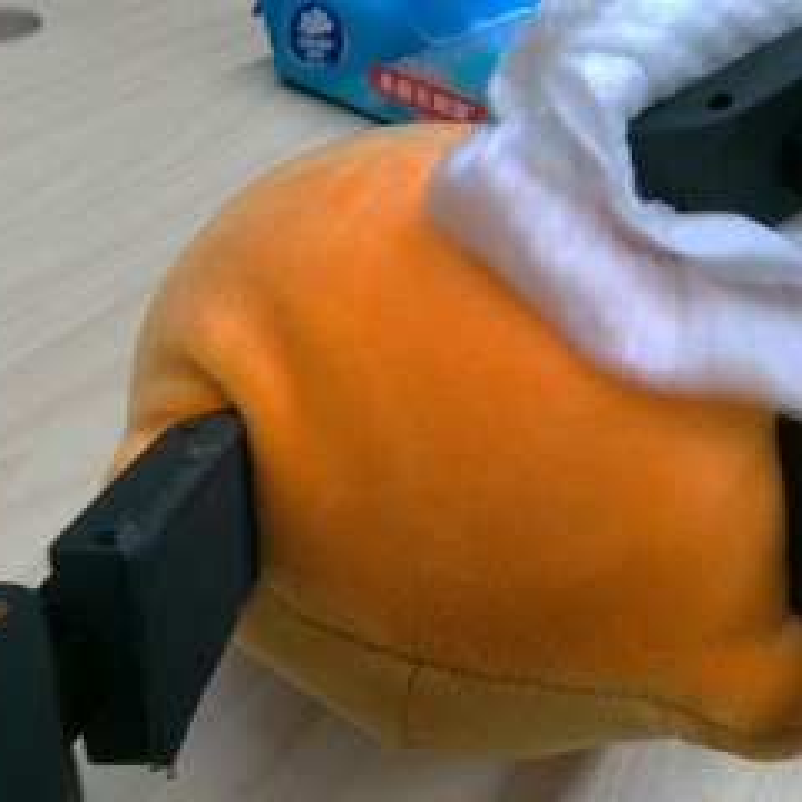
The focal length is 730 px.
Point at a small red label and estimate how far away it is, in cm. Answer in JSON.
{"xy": [402, 88], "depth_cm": 32.3}
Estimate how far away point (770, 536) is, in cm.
8.4
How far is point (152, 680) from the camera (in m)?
0.066
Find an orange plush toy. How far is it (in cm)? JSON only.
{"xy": [519, 603], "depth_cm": 8.6}
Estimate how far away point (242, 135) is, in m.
0.329
